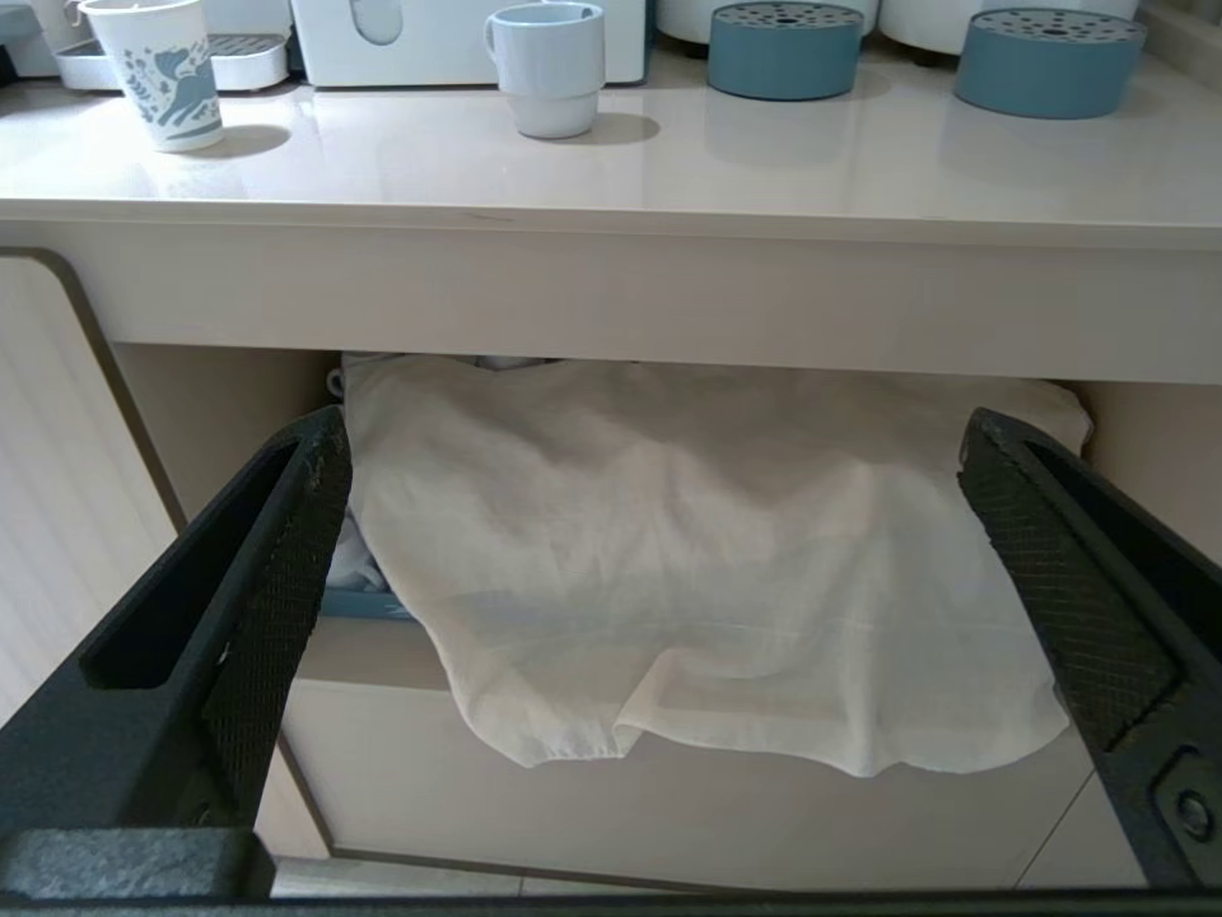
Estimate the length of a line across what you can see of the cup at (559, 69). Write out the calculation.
True span ~ 7.2 cm
Opposite edges: (497, 71), (604, 69)
Span in the image = sqrt((604 - 497)**2 + (71 - 69)**2) = 107 px
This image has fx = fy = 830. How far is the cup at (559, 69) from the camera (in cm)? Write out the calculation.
Distance from the camera = focal length * true span / span in the image = 830 * 7.2 / 107 = 55.9 cm
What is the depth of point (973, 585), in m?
0.75
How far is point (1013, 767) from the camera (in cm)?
77.8
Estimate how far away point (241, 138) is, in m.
0.59
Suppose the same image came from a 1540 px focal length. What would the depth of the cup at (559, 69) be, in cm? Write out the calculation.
Distance from the camera = focal length * true span / span in the image = 1540 * 7.2 / 107 = 103.6 cm
